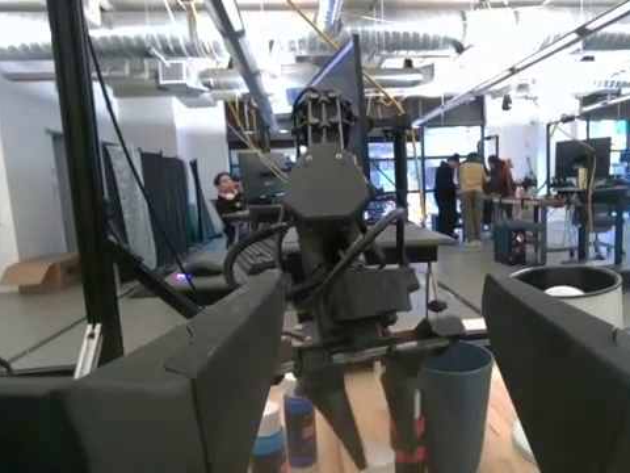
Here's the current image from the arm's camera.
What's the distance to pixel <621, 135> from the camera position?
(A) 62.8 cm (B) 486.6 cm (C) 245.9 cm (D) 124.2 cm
B
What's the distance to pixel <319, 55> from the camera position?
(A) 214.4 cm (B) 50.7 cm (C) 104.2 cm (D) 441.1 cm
D
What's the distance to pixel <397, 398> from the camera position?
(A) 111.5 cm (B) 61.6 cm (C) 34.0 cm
C
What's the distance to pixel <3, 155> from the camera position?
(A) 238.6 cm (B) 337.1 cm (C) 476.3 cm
C
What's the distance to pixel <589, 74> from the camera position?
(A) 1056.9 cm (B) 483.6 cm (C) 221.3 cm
B
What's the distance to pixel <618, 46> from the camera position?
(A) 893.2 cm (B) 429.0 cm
B
